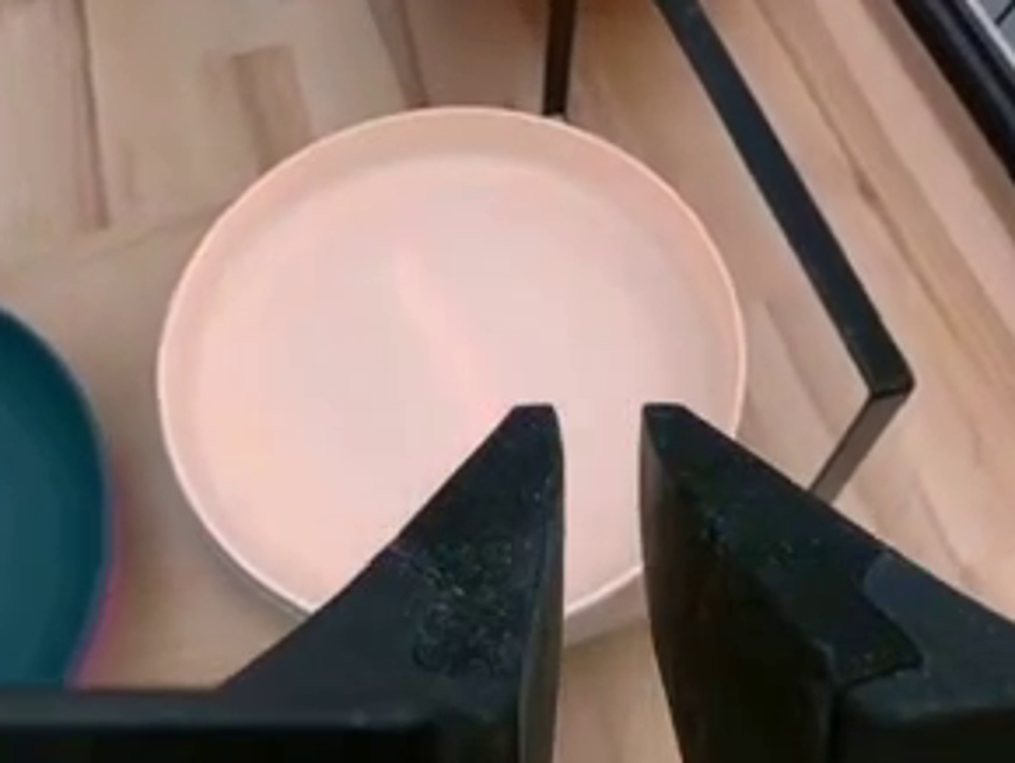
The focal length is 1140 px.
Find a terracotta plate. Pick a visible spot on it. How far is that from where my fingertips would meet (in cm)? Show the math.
Where the fingertips would meet: at (616, 445), depth ≈ 10.9 cm
Terracotta plate: at (460, 267), depth ≈ 41.6 cm
Ahead = object depth - fingertip depth = 41.6 - 10.9 = 30.7 cm
Right of the fingertips ≈ -2.7 cm
Down from the fingertips ≈ -1.3 cm
Straight-line distance = sqrt(ahead^2 + right^2 + down^2) = sqrt(30.7^2 + (-2.7)^2 + (-1.3)^2) = 30.8 cm
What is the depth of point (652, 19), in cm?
55.8
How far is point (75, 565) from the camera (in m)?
0.339
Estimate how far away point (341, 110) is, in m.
0.521
